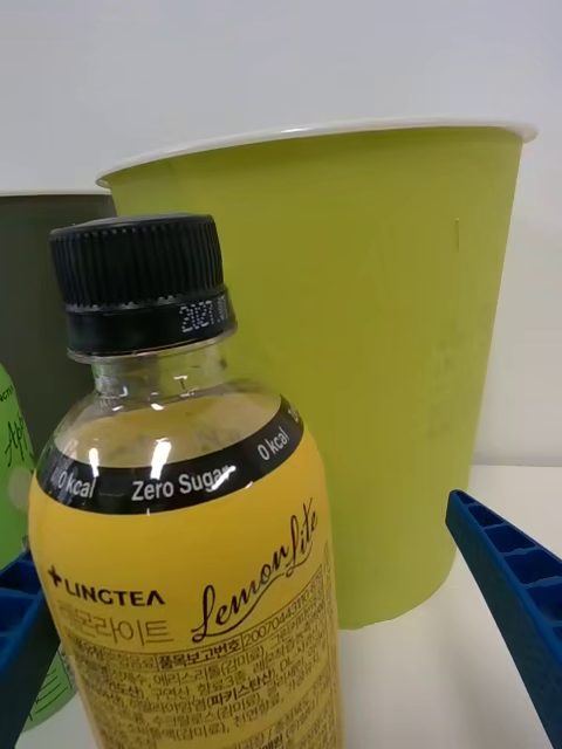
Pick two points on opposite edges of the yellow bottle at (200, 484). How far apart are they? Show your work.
Real span: about 5.6 cm
Endpoints: (30, 497), (323, 476)
Span in pixels = sqrt((323 - 30)^2 + (497 - 476)^2) = 294 px
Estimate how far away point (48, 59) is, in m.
0.330
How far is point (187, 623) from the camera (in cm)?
7.5
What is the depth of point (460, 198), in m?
0.163
